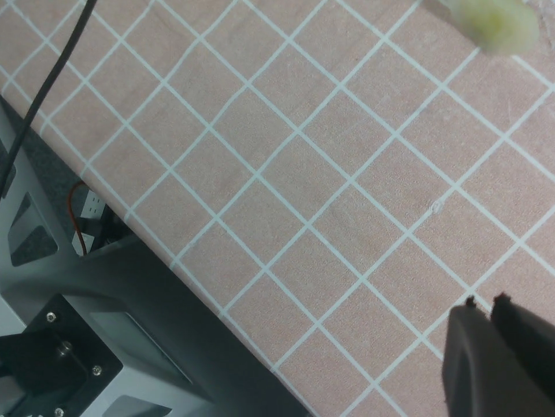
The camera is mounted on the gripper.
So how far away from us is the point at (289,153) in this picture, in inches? 13.6
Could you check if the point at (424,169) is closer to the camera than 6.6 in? No.
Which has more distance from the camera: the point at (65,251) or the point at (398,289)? point at (65,251)
